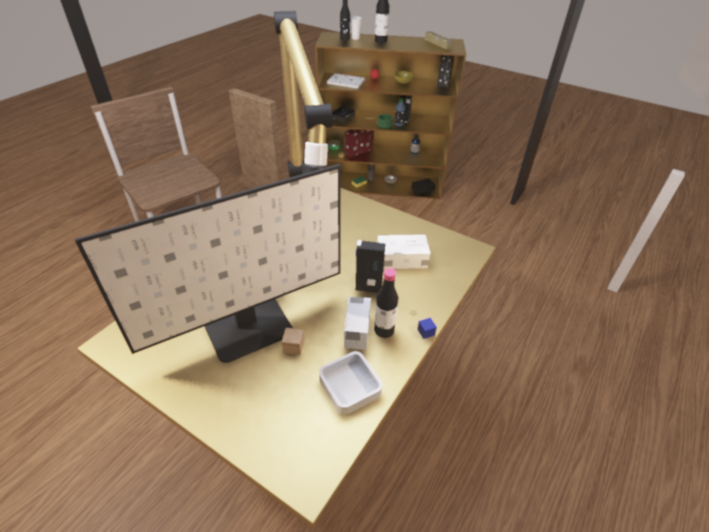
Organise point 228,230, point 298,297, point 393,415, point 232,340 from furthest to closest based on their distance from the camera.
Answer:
point 393,415 > point 298,297 > point 232,340 > point 228,230

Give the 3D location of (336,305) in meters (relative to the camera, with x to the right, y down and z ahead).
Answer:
(-0.055, 0.120, 1.415)

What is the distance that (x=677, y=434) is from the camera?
78.76 inches

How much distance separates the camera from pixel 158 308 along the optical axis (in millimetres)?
1121

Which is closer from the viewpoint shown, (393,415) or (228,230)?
(228,230)

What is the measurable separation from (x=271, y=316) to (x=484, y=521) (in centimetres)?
114.3

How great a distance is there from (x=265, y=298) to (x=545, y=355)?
5.232 feet

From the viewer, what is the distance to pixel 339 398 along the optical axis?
3.867 feet

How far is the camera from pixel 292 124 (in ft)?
5.347

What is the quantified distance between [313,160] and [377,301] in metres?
0.422

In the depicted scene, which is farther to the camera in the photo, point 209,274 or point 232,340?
point 232,340

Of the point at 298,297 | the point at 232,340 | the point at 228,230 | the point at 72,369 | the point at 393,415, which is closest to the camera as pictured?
the point at 228,230

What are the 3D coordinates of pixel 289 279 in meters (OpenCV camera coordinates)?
(-0.182, 0.038, 1.297)

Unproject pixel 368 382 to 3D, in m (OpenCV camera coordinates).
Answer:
(0.036, 0.304, 1.215)

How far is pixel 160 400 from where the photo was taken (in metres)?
1.168

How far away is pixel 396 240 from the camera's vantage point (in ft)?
5.064

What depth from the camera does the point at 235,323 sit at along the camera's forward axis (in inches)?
52.88

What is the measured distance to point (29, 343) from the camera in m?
2.283

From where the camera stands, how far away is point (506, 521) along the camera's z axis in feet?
5.683

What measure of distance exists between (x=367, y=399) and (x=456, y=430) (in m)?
1.003

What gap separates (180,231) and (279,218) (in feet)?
0.778

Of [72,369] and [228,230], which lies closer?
[228,230]

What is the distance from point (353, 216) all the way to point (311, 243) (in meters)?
0.516
